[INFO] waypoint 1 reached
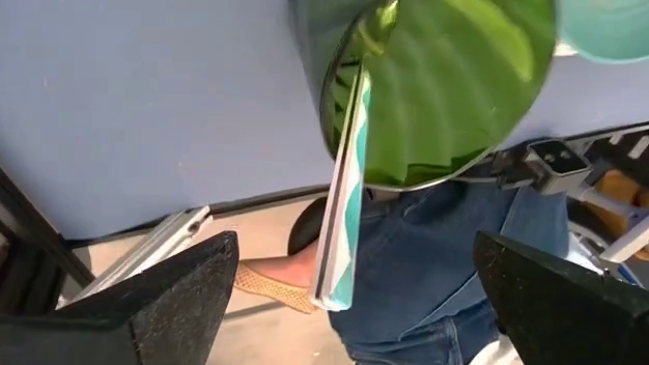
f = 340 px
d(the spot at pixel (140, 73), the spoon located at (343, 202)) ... 158 mm
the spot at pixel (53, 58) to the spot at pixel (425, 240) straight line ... 428 mm
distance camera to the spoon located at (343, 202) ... 111 mm
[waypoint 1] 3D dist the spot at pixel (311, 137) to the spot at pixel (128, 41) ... 133 mm
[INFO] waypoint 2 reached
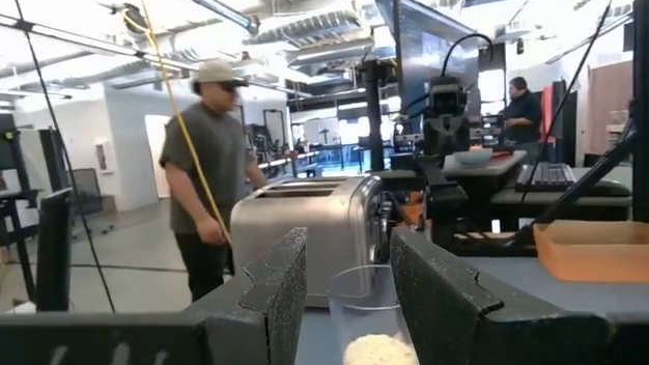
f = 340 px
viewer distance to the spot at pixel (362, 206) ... 561 mm
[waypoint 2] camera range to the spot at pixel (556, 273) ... 632 mm
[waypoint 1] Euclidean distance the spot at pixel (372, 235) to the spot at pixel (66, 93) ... 407 mm
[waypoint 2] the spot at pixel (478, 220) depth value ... 1136 mm
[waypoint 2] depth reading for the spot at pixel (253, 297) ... 64 mm
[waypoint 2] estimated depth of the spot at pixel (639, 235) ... 675 mm
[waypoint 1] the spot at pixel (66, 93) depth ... 192 mm
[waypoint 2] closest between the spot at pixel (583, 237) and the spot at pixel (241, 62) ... the spot at pixel (583, 237)
